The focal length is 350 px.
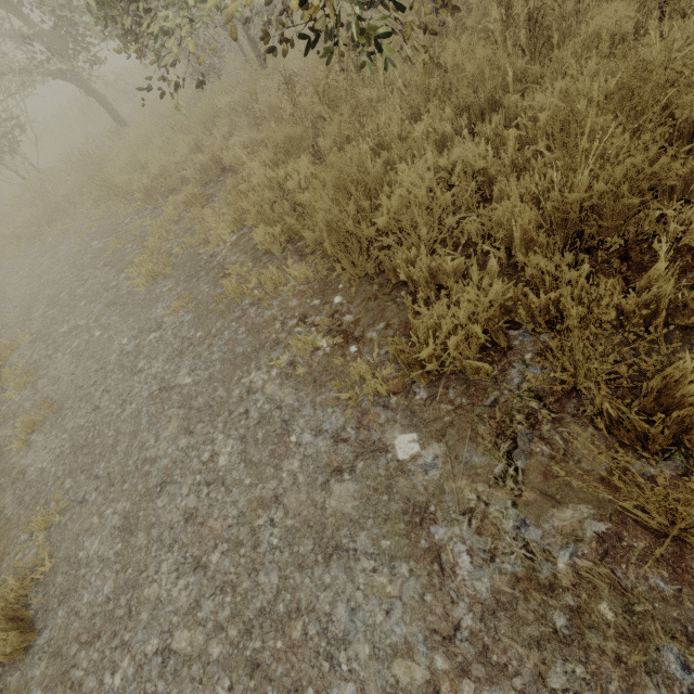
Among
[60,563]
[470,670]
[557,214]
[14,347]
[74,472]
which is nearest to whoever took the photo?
[470,670]

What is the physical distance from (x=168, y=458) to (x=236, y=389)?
2.32 feet

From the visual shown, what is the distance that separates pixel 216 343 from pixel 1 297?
755 centimetres

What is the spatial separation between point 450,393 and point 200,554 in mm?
1776

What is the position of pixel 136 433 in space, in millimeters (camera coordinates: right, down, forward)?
(-1812, 740, 2980)

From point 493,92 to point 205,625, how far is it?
4.74 meters

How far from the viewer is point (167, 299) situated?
167 inches

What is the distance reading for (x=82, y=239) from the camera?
25.0 feet

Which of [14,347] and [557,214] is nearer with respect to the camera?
[557,214]

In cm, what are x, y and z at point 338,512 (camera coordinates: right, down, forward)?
(-4, 90, 189)

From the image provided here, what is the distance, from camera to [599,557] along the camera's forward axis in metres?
1.38

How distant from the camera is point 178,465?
2.56m

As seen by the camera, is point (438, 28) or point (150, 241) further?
point (150, 241)

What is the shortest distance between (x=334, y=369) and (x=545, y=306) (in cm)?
139

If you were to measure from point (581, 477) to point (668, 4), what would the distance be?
4.77 m

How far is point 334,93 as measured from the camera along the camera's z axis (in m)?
4.47

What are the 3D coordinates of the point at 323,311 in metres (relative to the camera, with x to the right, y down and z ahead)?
(-0.18, -0.28, 2.73)

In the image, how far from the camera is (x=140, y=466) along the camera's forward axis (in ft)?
8.91

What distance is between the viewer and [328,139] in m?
3.98

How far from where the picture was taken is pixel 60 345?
15.5 ft

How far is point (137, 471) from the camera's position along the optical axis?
2.70m

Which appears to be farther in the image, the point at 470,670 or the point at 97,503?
the point at 97,503

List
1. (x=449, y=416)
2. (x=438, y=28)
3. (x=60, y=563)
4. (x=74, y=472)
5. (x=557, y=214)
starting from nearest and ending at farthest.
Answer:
(x=449, y=416)
(x=557, y=214)
(x=60, y=563)
(x=74, y=472)
(x=438, y=28)
